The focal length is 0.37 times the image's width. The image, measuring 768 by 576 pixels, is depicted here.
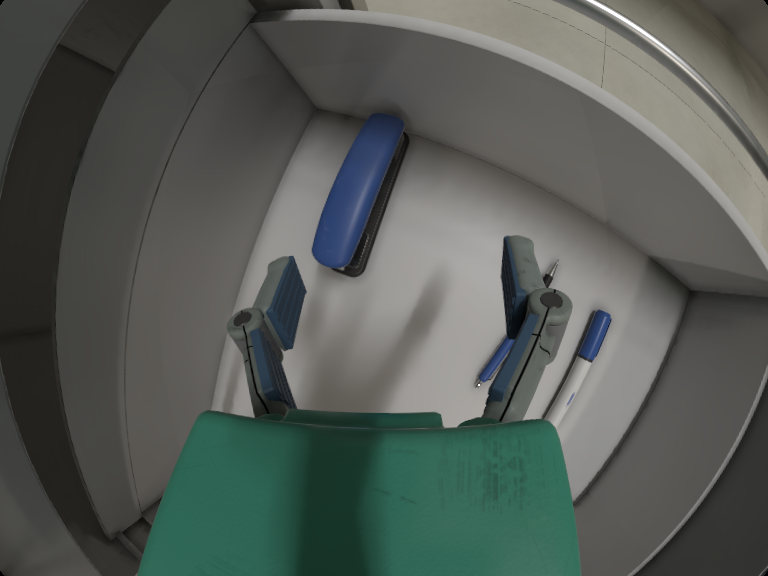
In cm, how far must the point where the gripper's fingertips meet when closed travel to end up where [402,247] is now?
13.6

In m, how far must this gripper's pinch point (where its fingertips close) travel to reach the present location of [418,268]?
0.133

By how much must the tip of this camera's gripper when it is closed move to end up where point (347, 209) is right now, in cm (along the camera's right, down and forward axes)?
(-3.2, -5.1, 7.8)

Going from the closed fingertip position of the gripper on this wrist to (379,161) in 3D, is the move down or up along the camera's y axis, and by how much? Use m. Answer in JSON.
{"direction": "up", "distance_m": 0.090}

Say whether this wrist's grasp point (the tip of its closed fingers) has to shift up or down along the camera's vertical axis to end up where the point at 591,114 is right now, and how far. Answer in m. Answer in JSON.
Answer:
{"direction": "up", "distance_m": 0.089}

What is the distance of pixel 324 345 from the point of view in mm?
276

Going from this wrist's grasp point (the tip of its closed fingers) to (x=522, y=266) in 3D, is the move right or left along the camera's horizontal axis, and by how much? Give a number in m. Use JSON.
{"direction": "right", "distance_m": 0.045}

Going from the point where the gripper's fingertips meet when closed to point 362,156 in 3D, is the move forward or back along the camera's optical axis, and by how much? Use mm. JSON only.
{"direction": "forward", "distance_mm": 80}

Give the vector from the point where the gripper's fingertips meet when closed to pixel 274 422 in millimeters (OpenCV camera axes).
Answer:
(-26, 32, -80)

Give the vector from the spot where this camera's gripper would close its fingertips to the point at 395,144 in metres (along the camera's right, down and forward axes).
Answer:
(0.004, -0.109, 0.086)

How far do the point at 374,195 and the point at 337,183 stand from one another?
0.030 metres

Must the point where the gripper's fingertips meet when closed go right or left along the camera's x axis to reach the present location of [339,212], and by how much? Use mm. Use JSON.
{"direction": "left", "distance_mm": 39}

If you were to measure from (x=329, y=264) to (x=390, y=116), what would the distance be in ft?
0.444

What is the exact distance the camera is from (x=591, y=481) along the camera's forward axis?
0.760 feet

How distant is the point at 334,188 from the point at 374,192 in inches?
1.22

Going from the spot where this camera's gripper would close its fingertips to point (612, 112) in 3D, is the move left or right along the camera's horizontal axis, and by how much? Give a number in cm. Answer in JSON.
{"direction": "right", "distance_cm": 11.4}

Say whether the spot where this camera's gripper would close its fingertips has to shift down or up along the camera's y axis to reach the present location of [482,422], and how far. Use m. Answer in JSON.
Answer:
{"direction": "down", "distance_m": 0.035}

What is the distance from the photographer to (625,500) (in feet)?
0.550

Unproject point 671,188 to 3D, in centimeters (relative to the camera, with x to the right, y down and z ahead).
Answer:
(18.6, -6.4, 11.1)

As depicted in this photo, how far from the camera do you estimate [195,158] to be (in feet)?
0.526
